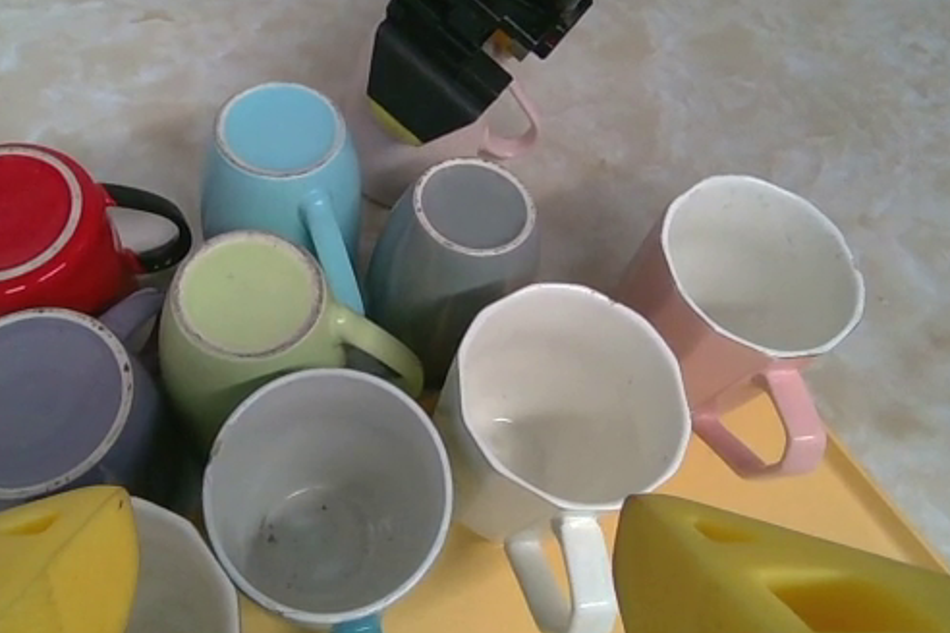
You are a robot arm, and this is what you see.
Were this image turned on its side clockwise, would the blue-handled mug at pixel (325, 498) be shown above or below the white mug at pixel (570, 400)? above
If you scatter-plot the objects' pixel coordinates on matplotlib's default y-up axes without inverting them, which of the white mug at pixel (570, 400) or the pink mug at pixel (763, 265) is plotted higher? the white mug
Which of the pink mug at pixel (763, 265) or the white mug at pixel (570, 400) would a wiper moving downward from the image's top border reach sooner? the pink mug
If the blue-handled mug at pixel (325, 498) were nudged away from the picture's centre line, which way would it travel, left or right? left
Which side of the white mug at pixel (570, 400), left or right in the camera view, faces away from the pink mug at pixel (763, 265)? left
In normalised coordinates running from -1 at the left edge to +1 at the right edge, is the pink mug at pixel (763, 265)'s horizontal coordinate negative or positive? positive
